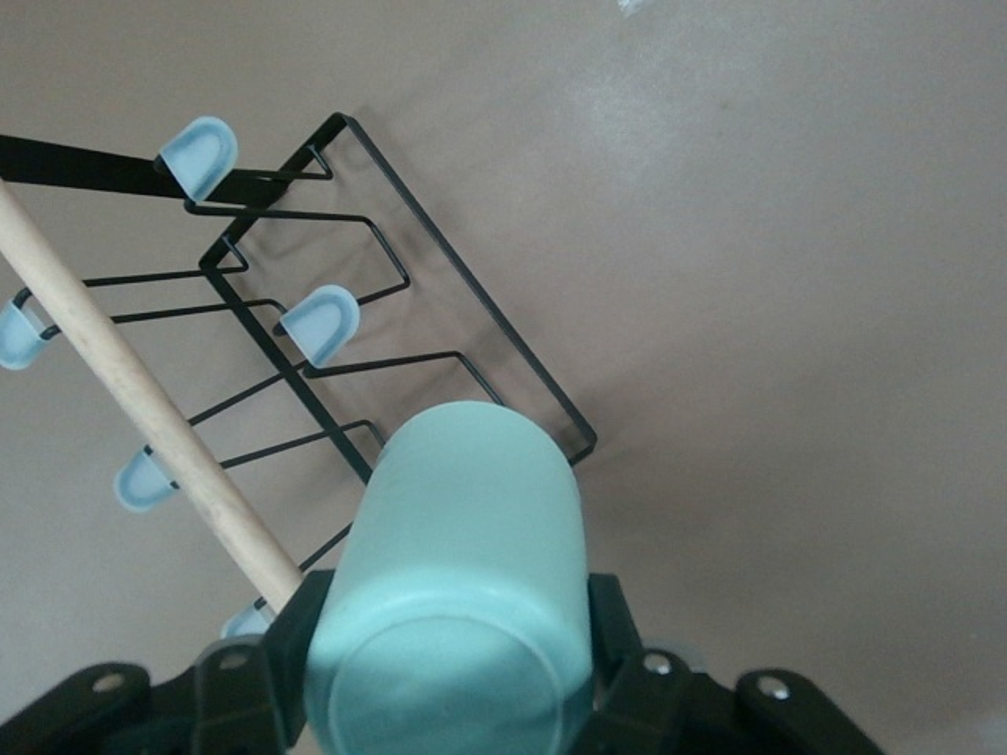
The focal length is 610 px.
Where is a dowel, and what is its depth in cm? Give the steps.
Location: (142, 409)
Edge pixels: (122, 409), (157, 383)
Size in the image = √((157 - 122)² + (409 - 383)²) = 44 px
Actual size ≈ 1.3 cm
Distance from the camera = focal length × actual size / size in the image = 610 × 1.3 / 44 = 18.0 cm
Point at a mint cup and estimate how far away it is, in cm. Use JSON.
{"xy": [457, 584], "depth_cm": 11.4}
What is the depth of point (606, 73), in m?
0.30
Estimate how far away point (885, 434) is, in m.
0.30
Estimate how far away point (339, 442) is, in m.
0.37
